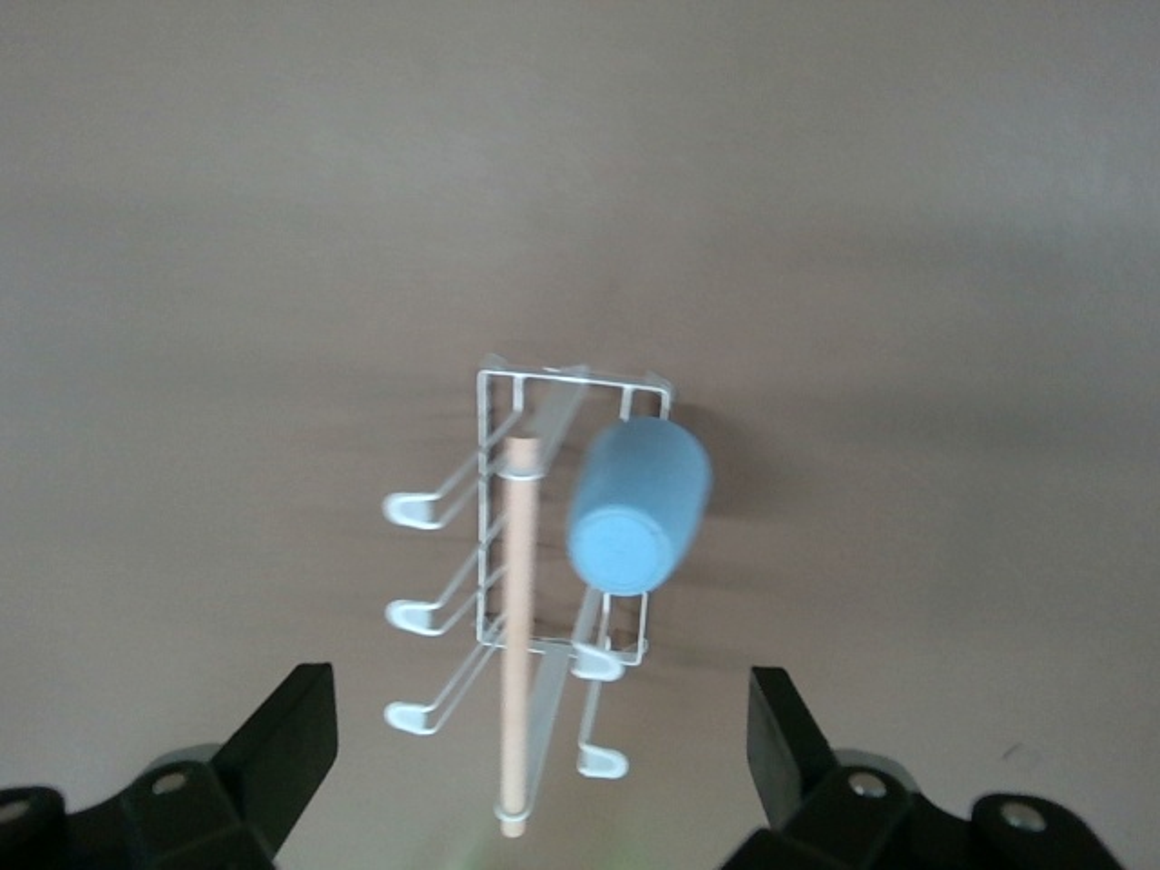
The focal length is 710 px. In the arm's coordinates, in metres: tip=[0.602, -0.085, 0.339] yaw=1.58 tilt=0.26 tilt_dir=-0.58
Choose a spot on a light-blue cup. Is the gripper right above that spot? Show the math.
Light-blue cup: pixel (646, 479)
Where the gripper would land: (641, 386)
Gap right in the picture: about 0.011 m
Gap up in the picture: about -0.021 m
Picture right, in the arm's axes = (cos(yaw), sin(yaw)) = (cos(1.58), sin(1.58)) = (-0.009, 1.000)
Picture up, in the arm's axes = (-sin(yaw), cos(yaw)) = (-1.000, -0.009)
Move = gap right * picture right + gap up * picture up = 0.011 * (-0.009, 1.000) + (-0.021) * (-1.000, -0.009) = (0.021, 0.011) m
Goal = tip + move = (0.602, -0.085) + (0.021, 0.011) = (0.623, -0.074) m
Distance to move = sqrt(0.021^2 + 0.011^2) = 0.024 m
Lined up (within 0.02 m)? 0.024 >= 0.02, so no
